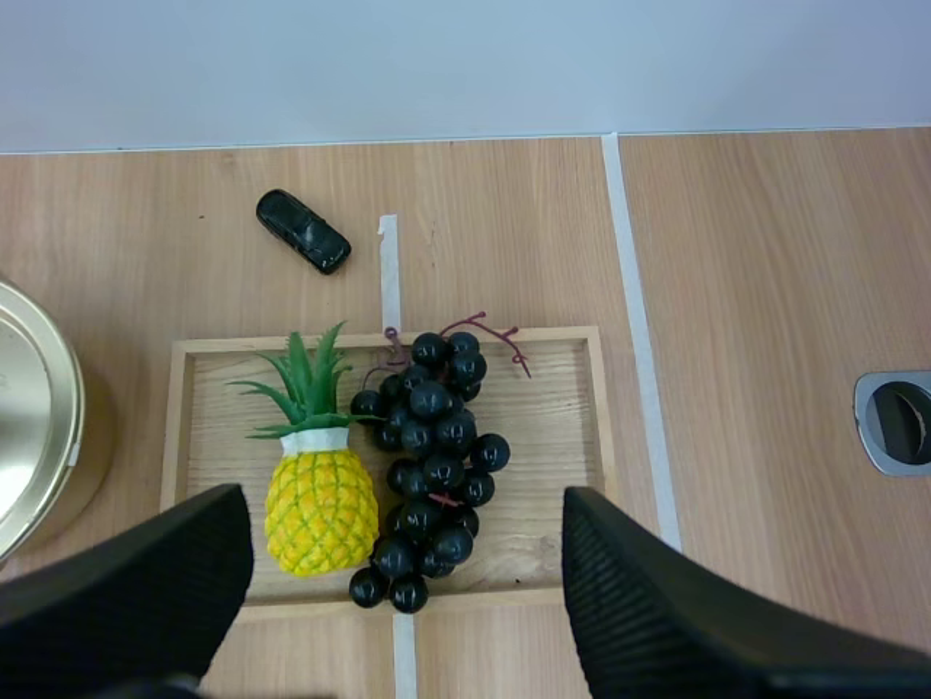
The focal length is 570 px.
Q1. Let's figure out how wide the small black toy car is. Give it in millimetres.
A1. 27

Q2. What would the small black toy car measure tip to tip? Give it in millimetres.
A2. 68

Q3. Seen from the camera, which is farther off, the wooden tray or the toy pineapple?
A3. wooden tray

